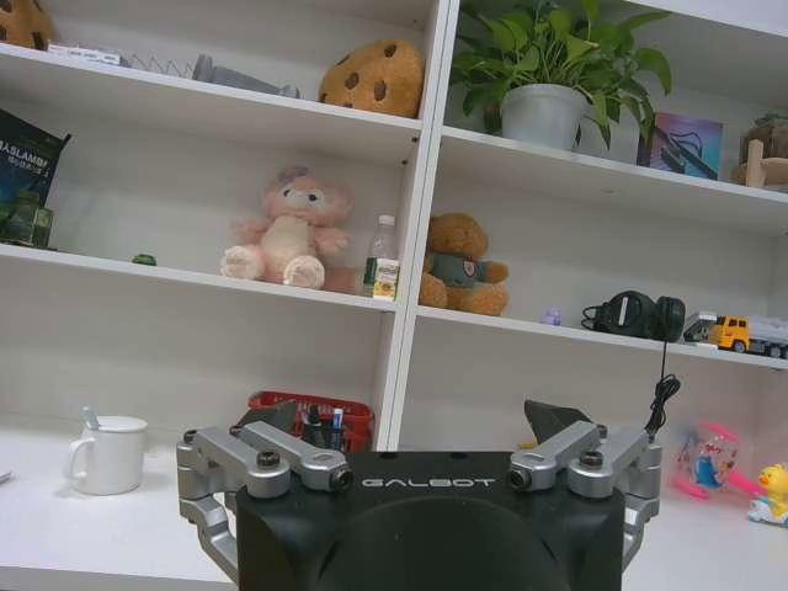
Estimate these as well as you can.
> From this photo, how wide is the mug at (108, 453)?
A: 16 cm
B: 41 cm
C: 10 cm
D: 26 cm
C
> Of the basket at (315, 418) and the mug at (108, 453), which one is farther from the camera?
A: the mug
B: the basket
B
